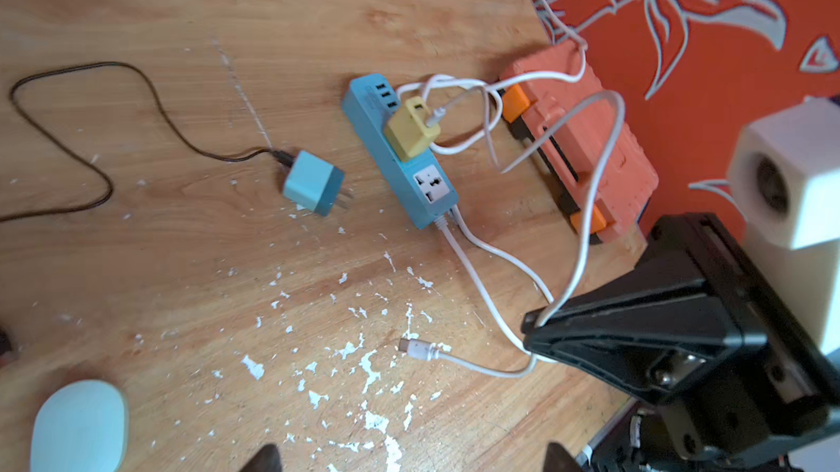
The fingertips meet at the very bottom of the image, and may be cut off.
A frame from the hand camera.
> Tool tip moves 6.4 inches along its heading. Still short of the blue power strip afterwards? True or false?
True
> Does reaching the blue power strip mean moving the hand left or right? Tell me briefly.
Right, judging by the image.
